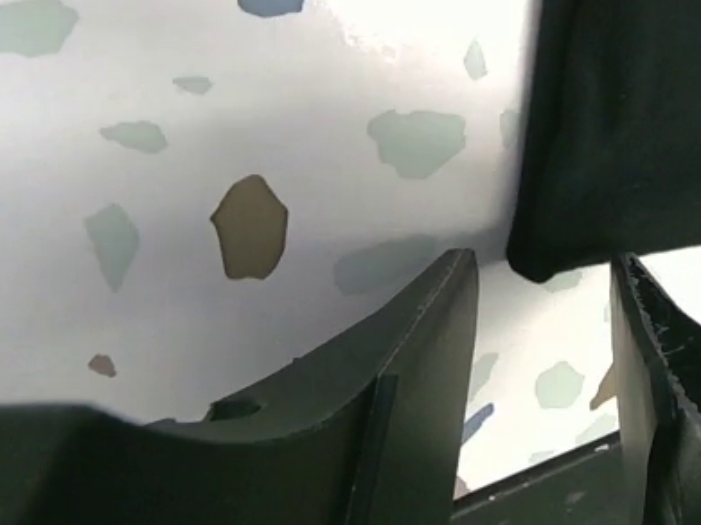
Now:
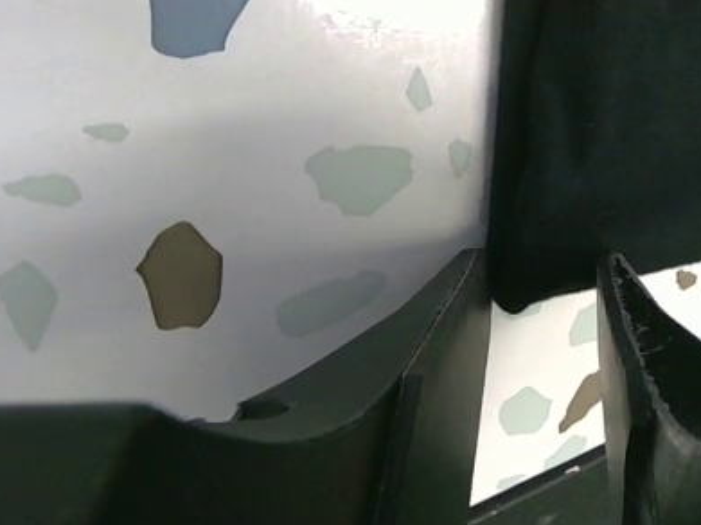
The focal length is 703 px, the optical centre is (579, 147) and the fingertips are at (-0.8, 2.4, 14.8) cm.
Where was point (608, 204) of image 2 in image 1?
[636, 177]
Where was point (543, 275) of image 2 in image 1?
[571, 246]
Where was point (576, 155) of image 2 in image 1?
[607, 127]
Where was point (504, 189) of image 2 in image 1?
[534, 160]
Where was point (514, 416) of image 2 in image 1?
[549, 389]
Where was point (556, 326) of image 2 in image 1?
[591, 298]
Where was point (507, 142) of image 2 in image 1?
[542, 112]
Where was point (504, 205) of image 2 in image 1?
[533, 176]
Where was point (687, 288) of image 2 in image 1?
out of view
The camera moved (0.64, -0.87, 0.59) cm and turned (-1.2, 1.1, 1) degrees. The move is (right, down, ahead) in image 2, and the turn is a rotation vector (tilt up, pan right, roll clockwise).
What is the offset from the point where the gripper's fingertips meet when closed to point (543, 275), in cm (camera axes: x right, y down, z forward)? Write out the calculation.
Same point in image 1: (571, 246)
Lens distortion: small
With the camera's turn undone = (571, 246) rotated by (1.2, -1.1, -1) degrees = (559, 231)
Disparity in y = 231 - 275 = -44 px
Pixels from centre = 231 - 147 = 84 px
Depth = (focal length * move down - pixels from centre * move ahead) / disparity = (703 * (-0.87) - 84 * 0.59) / (-44) = (-611.61 - 49.56) / (-44) = -661.17 / (-44) = 15.0 cm
Right of the camera = (x - centre x) * depth / focal length = (543 - 579) * 15.0 / 703 = -0.8 cm
Down from the camera = (y - centre y) * depth / focal length = (275 - 147) * 15.0 / 703 = 2.7 cm
From the fingertips = (right, down, depth) - fingertips = (-0.8, 2.7, 15.0) - (-0.8, 2.4, 14.8) = (0.0, 0.3, 0.2) cm
Would the fingertips close on that exact spot? yes
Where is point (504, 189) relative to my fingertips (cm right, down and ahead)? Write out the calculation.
Same point in image 1: (534, 160)
Lens distortion: small
With the camera's turn undone = (534, 160) rotated by (1.2, -1.1, -1) degrees = (521, 146)
Disparity in y = 146 - 189 = -43 px
Pixels from centre = 146 - 147 = -1 px
Depth = (focal length * move down - pixels from centre * move ahead) / disparity = (703 * (-0.87) - (-1) * 0.59) / (-43) = (-611.61 - (-0.59)) / (-43) = -611.02 / (-43) = 14.2 cm
Right of the camera = (x - centre x) * depth / focal length = (504 - 579) * 14.2 / 703 = -1.5 cm
Down from the camera = (y - centre y) * depth / focal length = (189 - 147) * 14.2 / 703 = 0.8 cm
From the fingertips = (right, down, depth) - fingertips = (-1.5, 0.8, 14.2) - (-0.8, 2.4, 14.8) = (-0.7, -1.6, -0.6) cm
Would the fingertips close on that exact spot? maybe
